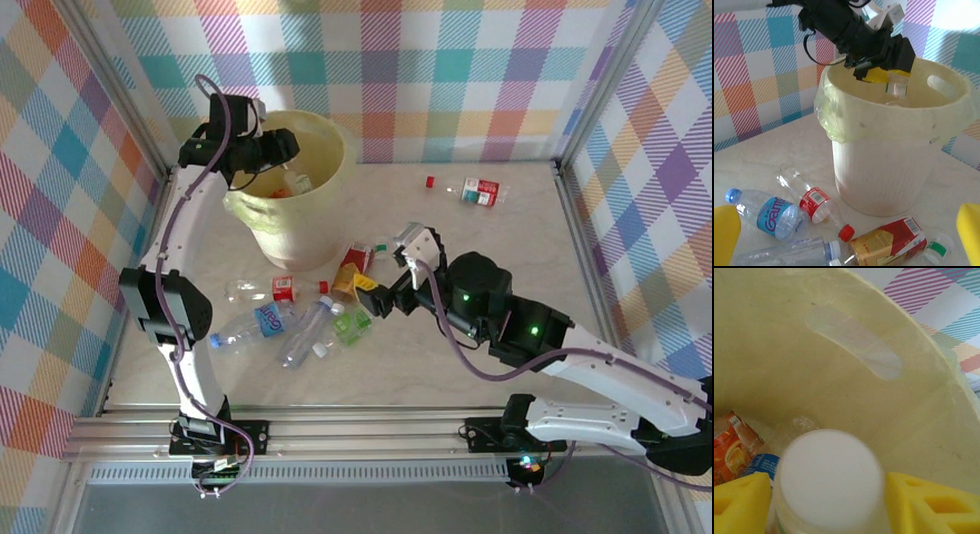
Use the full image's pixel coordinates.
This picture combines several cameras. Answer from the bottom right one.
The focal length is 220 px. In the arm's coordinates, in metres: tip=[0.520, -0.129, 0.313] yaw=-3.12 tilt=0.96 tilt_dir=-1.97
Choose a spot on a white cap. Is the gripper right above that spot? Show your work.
White cap: pixel (829, 459)
Where the gripper would land: (827, 484)
Gap right in the picture ≈ -0.008 m
Gap up in the picture ≈ 0.007 m
Picture right, in the arm's axes = (cos(yaw), sin(yaw)) = (cos(-3.12), sin(-3.12)) = (-1.000, -0.022)
Picture up, in the arm's axes = (-sin(yaw), cos(yaw)) = (0.022, -1.000)
Move = gap right × picture right + gap up × picture up = -0.008 × (-1.000, -0.022) + 0.007 × (0.022, -1.000) = (0.008, -0.007) m
Target = tip + move = (0.520, -0.129) + (0.008, -0.007) = (0.528, -0.136) m
Distance to move = √(0.008² + (-0.007)²) = 0.011 m
Lined up (within 0.02 m)? 0.011 < 0.02, so yes
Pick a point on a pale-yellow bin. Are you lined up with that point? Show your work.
Pale-yellow bin: pixel (762, 351)
Where the gripper would land: (827, 484)
Gap right in the picture ≈ -0.019 m
Gap up in the picture ≈ 0.107 m
Picture right, in the arm's axes = (cos(yaw), sin(yaw)) = (cos(-3.12), sin(-3.12)) = (-1.000, -0.022)
Picture up, in the arm's axes = (-sin(yaw), cos(yaw)) = (0.022, -1.000)
Move = gap right × picture right + gap up × picture up = -0.019 × (-1.000, -0.022) + 0.107 × (0.022, -1.000) = (0.021, -0.107) m
Target = tip + move = (0.520, -0.129) + (0.021, -0.107) = (0.541, -0.236) m
Distance to move = √(0.021² + (-0.107)²) = 0.109 m
Lined up (within 0.02 m)? 0.109 ≥ 0.02, so no
